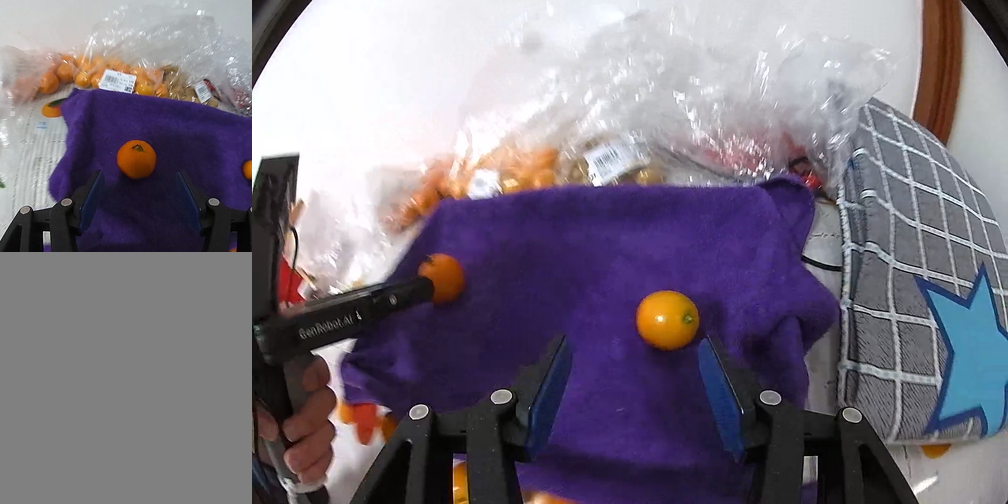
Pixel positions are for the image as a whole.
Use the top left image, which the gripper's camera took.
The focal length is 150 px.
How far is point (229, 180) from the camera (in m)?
0.192
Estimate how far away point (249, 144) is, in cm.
23.8
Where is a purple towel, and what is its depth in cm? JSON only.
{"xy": [167, 131], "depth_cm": 21.9}
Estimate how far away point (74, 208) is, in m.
0.069
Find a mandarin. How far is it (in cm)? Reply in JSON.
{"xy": [136, 159], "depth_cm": 15.0}
